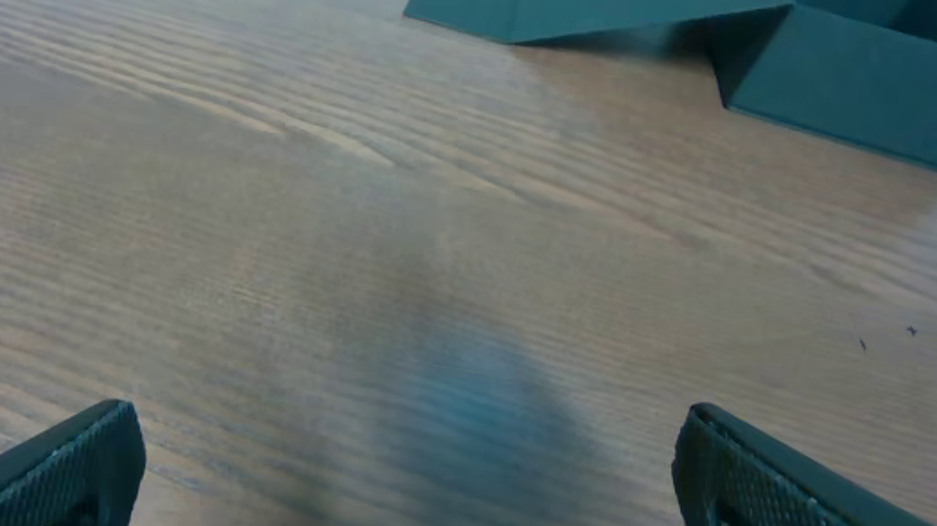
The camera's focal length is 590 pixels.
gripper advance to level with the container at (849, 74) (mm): 314
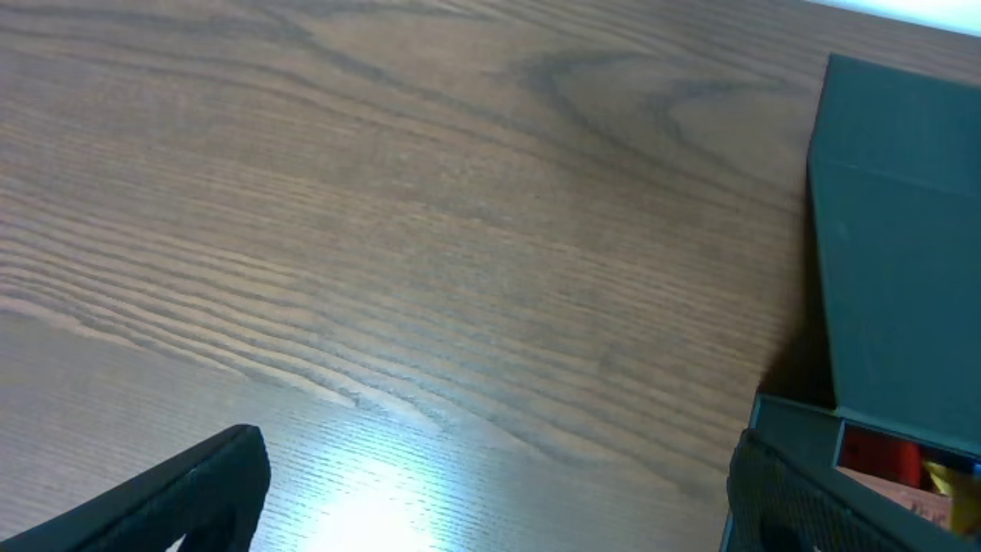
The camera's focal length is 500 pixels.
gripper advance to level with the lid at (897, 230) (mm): 223
